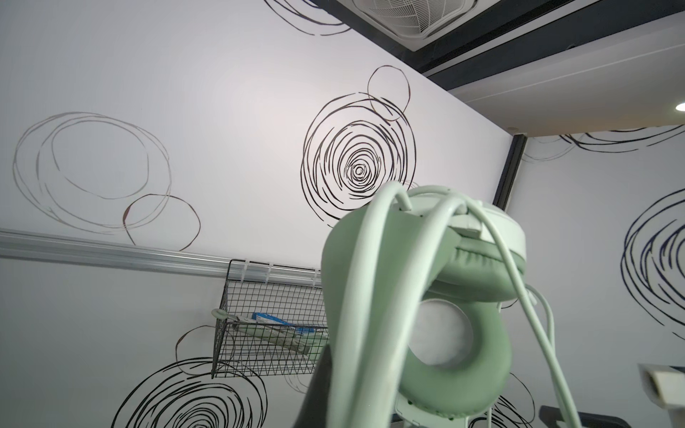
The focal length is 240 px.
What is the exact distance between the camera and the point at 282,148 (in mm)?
512

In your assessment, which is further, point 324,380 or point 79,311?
point 79,311

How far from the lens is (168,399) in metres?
0.526

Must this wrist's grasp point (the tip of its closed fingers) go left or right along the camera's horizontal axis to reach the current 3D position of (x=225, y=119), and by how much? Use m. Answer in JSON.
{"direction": "left", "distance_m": 0.221}

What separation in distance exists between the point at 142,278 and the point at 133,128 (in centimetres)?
26.0

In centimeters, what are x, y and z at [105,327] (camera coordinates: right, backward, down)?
(-45.1, -45.8, 19.7)

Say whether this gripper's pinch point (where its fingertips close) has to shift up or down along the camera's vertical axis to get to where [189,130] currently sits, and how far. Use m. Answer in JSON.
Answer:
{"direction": "up", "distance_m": 0.203}

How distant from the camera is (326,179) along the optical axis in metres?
0.567

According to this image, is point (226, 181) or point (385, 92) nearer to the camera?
point (226, 181)

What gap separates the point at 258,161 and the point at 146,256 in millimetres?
257

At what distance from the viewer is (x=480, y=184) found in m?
0.777

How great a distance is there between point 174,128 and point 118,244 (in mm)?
216

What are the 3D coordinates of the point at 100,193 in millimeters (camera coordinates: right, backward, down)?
(-417, -415, -40)

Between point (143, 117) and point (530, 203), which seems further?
point (530, 203)

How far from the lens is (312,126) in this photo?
52.8 cm

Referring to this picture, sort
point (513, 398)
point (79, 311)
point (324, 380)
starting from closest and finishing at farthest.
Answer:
1. point (324, 380)
2. point (79, 311)
3. point (513, 398)

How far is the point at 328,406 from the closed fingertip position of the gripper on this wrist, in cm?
2.9

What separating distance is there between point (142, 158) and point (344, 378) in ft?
1.722

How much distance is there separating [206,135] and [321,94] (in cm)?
24.7

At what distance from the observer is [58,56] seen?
36.1 cm

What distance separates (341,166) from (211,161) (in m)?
0.278

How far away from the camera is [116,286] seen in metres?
0.452

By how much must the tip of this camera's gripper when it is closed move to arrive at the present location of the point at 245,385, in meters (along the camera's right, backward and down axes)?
(-0.233, -0.499, 0.338)

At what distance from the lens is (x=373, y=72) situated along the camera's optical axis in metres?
0.557

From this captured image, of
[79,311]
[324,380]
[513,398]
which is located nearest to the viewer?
[324,380]

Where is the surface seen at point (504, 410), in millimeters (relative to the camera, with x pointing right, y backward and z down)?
(481, -697, 526)

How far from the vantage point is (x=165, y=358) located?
0.512 m
